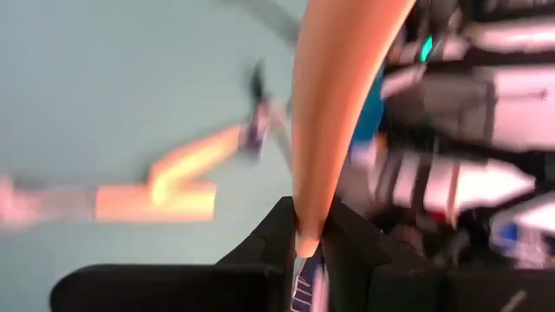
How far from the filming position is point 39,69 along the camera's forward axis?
17.4 centimetres

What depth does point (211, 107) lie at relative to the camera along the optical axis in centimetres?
29.2

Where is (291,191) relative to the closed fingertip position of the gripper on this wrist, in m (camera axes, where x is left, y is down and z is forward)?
(-0.009, 0.034, 0.340)

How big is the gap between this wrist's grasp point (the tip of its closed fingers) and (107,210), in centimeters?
18.3

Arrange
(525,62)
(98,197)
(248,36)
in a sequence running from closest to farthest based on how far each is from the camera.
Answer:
(98,197), (248,36), (525,62)

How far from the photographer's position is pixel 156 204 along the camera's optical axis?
0.787 feet

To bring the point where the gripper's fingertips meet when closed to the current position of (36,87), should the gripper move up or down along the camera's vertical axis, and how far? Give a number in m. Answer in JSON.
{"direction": "up", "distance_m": 0.064}

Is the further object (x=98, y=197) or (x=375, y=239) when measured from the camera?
(x=98, y=197)

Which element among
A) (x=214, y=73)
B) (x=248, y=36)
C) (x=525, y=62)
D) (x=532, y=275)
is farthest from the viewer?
(x=525, y=62)

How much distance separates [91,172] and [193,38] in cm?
14.9

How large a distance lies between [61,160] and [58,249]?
6.2 centimetres

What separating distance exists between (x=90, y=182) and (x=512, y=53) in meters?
0.75

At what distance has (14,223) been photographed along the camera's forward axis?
0.568ft

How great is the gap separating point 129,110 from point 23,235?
10.8 centimetres

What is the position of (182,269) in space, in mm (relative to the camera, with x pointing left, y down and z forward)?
(12, 14, 35)

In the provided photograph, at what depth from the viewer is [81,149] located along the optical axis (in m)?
0.20

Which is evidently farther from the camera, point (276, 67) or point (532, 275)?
point (276, 67)

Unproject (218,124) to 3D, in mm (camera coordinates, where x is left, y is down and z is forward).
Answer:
(67, -37, 303)

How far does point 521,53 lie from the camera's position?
55.6cm

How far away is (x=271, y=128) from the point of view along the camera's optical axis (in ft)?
1.26

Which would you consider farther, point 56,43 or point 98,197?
point 98,197

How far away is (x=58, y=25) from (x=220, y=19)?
0.481ft

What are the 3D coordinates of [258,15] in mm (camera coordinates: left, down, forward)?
(25, -171, 332)

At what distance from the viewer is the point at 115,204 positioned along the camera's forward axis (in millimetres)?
221

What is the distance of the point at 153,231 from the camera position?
0.838 ft

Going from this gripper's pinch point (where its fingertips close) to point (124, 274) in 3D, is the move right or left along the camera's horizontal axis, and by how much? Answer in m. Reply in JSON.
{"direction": "left", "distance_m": 0.030}

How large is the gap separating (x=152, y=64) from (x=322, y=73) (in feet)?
0.72
